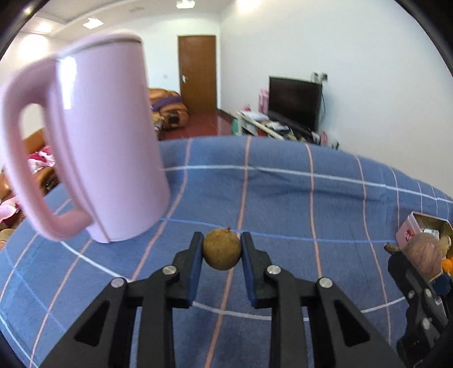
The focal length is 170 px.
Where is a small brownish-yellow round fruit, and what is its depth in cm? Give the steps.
Position in the image: (222, 249)
Edge pixels: (212, 231), (231, 268)
Span in the image = sqrt((231 - 212)^2 + (268 - 231)^2) = 42 px
Actual span: about 2.8 cm
Depth = focal length * actual span / span in the image = 170 * 2.8 / 42 = 11.3 cm
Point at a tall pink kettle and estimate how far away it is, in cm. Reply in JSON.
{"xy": [90, 90], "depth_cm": 8.8}
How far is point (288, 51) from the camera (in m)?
1.32
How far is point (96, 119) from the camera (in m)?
0.10
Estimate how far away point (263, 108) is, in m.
1.97
